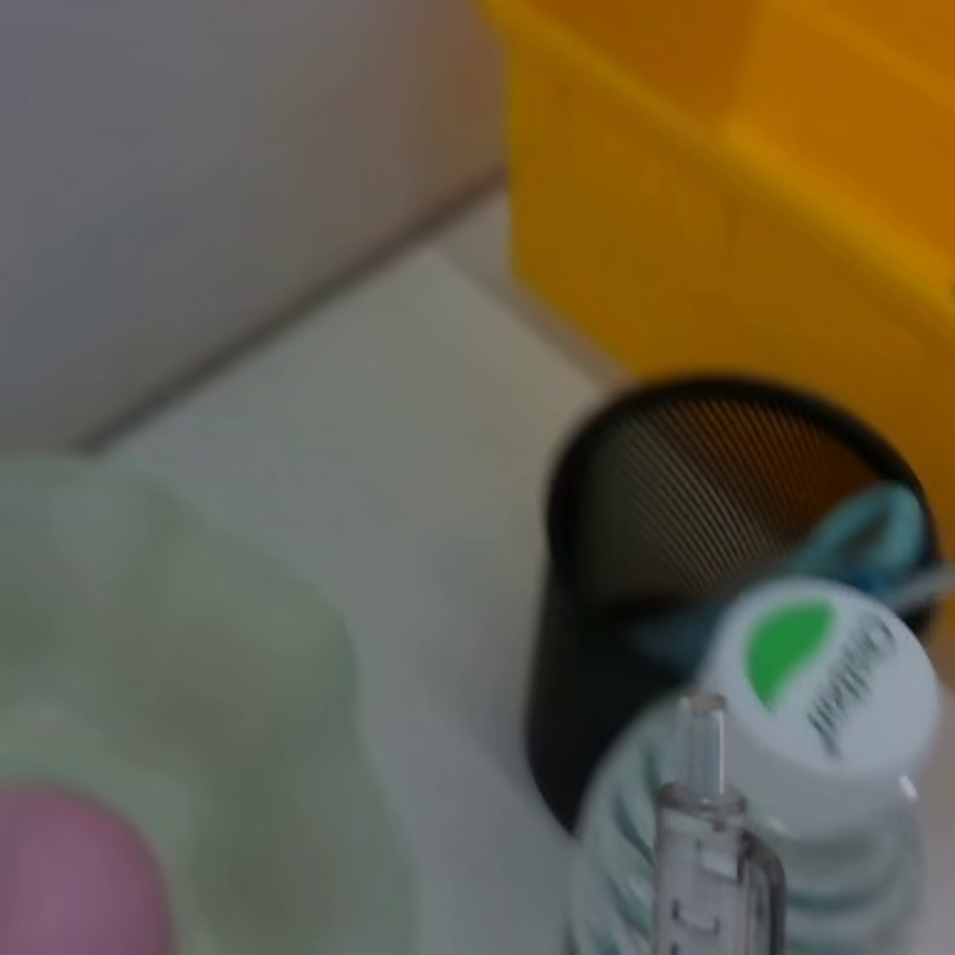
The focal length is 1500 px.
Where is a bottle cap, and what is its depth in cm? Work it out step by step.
Position in the image: (825, 681)
Edge pixels: (787, 579), (864, 822)
Span in the image = √((864 - 787)² + (822 - 579)²) = 255 px
Physical span ≈ 3.6 cm
Distance from the camera = focal length · physical span / span in the image = 1500 · 3.6 / 255 = 21.2 cm
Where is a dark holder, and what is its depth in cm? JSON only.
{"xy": [693, 483], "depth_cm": 37.6}
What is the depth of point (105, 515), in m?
0.395
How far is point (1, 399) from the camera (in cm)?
43.5
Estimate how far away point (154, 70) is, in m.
0.401
